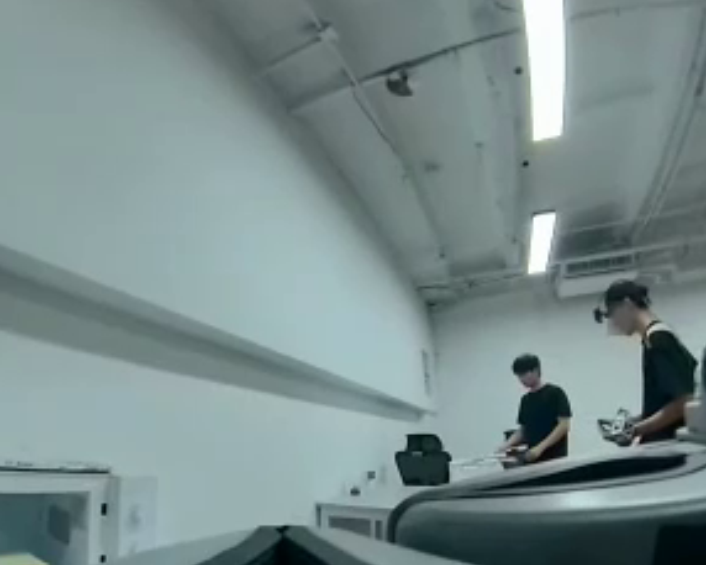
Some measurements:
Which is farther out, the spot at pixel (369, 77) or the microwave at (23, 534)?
spot at pixel (369, 77)
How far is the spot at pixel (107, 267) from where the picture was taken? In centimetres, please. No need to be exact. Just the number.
85
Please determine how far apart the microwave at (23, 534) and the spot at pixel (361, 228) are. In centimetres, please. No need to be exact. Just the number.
286
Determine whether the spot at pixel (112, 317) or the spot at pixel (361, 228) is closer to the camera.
spot at pixel (112, 317)
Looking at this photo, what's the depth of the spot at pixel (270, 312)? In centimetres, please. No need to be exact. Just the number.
154
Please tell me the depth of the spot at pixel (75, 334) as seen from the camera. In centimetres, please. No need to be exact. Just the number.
85
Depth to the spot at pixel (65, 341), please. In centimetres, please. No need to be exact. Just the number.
82
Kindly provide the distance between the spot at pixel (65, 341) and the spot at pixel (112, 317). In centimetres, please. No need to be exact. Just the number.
18
